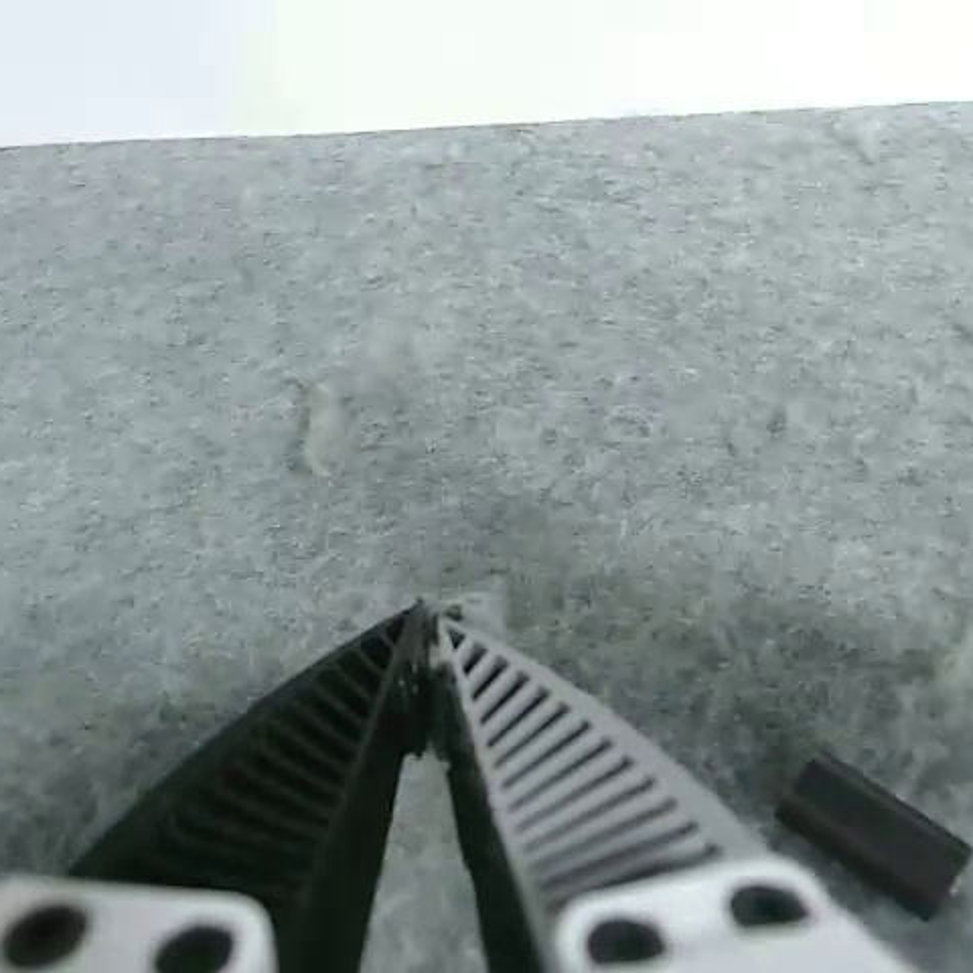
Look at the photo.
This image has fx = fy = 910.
Query: How far off is the dark sleeve at (x=868, y=830) from whoever took this picture? Roughly is fine.
Result: 18 cm
